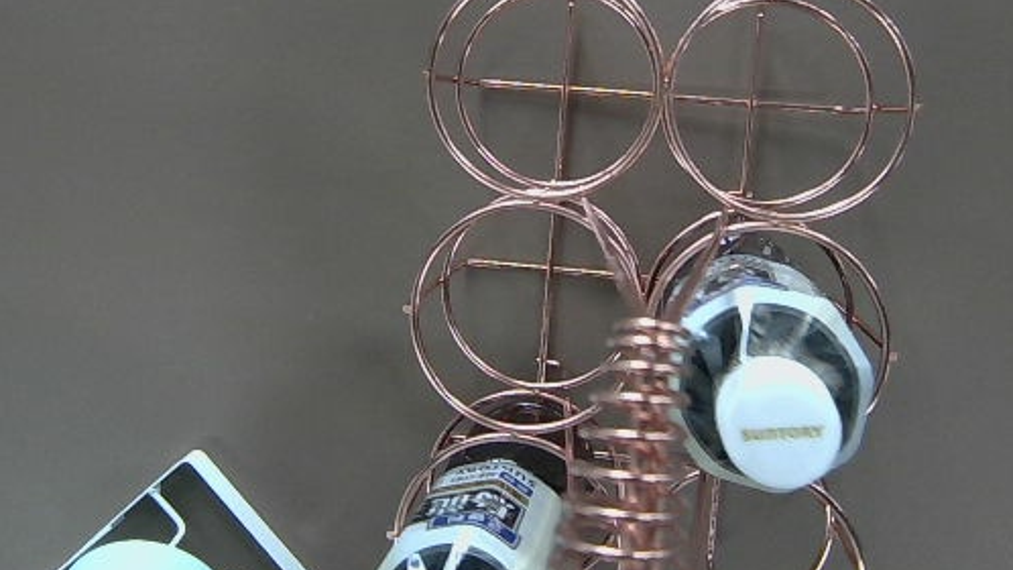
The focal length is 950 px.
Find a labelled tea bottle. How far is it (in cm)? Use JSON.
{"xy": [782, 375], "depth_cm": 25.7}
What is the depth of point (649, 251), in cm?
45.7
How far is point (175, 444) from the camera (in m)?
0.479
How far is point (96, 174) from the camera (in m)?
0.477
